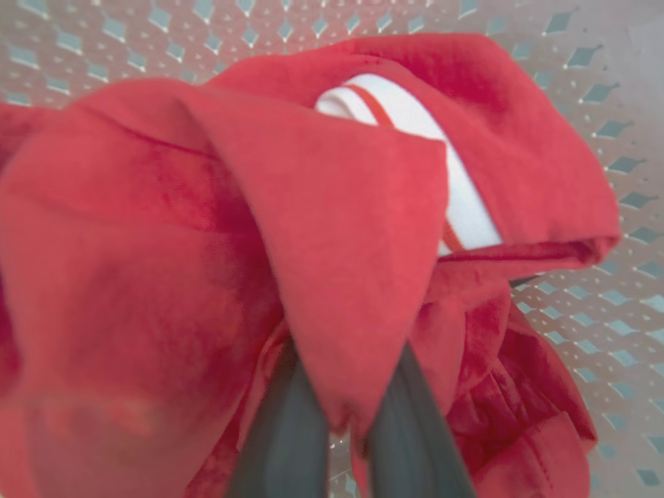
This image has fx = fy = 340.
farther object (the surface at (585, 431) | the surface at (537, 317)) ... the surface at (537, 317)
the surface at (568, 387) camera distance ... 14 cm
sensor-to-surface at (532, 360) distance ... 15 cm
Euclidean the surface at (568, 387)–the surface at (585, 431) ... 2 cm
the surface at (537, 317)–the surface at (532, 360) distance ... 2 cm
